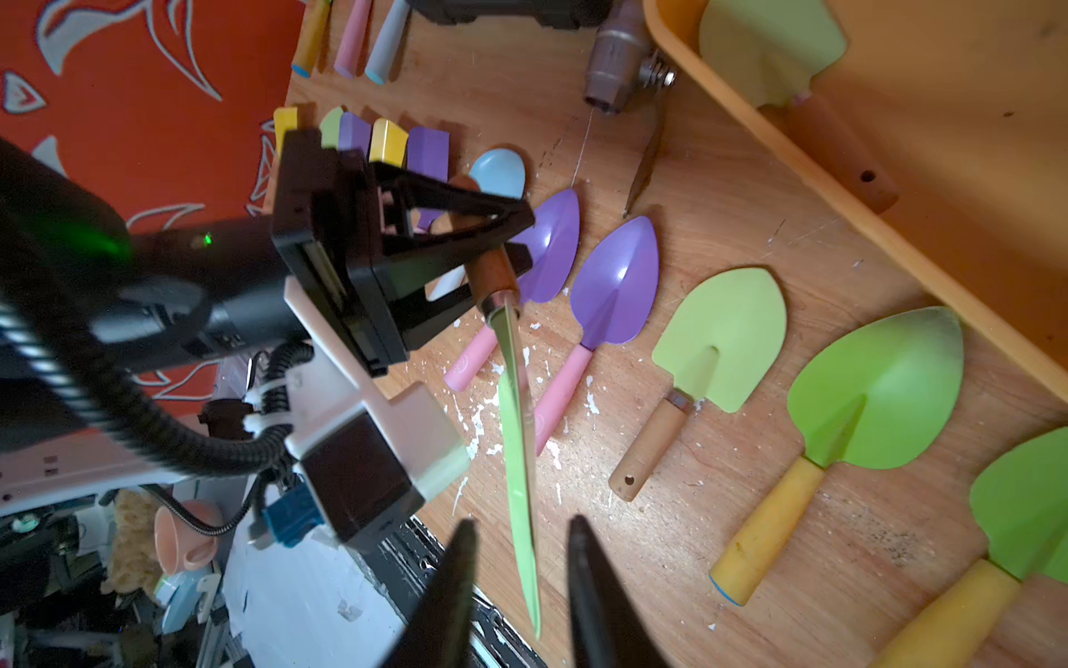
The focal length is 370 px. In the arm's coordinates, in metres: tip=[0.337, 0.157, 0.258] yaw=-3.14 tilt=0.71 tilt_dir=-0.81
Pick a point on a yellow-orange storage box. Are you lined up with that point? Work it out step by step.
Yellow-orange storage box: pixel (952, 232)
Spot straight below the gripper: (672, 408)
Offset right in the image ≈ 0.153 m
Offset up in the image ≈ 0.109 m
Image right, in the arm's axes = (cos(yaw), sin(yaw)) = (cos(-3.14), sin(-3.14)) = (-1.000, -0.002)
Image up, in the arm's axes = (-sin(yaw), cos(yaw)) = (0.002, -1.000)
Move = offset right × image right + offset up × image up = 0.153 × (-1.000, -0.002) + 0.109 × (0.002, -1.000) = (-0.153, -0.109) m
Goal = tip + move = (0.337, 0.157) + (-0.153, -0.109) = (0.184, 0.048) m
Length of the move = √((-0.153)² + (-0.109)²) = 0.188 m
Lined up (within 0.02 m)? 0.188 ≥ 0.02, so no
